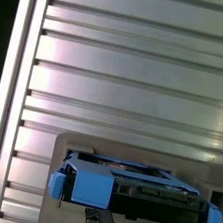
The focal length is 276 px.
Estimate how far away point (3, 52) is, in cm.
117.9
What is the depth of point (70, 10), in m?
0.352
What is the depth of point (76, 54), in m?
0.351
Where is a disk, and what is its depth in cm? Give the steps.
Location: (137, 188)
Edge pixels: (51, 174), (219, 209)
Size in the image = √((219 − 51)² + (209 − 174)²) = 172 px
Actual size ≈ 11.7 cm
Depth = focal length × actual size / size in the image = 276 × 11.7 / 172 = 18.8 cm
